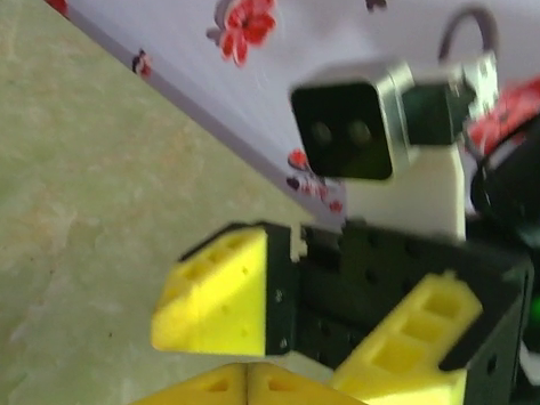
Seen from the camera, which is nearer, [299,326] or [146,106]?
[299,326]

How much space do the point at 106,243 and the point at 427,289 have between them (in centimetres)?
33.8

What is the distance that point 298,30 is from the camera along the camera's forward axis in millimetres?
617

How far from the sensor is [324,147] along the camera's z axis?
7.16 inches

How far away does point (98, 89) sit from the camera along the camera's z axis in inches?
22.56

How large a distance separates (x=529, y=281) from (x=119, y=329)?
305 millimetres

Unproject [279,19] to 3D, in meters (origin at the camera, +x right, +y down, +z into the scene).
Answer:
(0.012, -0.249, 0.620)

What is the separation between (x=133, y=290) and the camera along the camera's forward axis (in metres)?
0.39

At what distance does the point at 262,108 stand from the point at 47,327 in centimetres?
45.4

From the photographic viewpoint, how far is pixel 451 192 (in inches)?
6.58

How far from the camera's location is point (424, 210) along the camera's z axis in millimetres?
175

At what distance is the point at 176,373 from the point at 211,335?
0.682ft

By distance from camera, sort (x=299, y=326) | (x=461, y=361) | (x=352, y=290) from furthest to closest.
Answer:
1. (x=299, y=326)
2. (x=352, y=290)
3. (x=461, y=361)

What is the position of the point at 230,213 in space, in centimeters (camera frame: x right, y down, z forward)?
(-4.8, 1.4, 53.8)

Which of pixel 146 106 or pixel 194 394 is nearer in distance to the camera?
pixel 194 394

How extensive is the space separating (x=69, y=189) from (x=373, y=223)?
341mm

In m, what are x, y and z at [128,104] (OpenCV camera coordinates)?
(-0.188, -0.130, 0.587)

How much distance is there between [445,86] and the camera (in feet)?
0.50

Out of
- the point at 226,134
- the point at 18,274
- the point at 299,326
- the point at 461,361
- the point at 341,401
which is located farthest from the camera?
the point at 226,134

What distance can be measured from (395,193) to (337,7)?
48.1 cm

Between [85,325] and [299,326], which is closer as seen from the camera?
[299,326]

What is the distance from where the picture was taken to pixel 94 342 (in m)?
0.34

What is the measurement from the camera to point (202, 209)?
519 millimetres
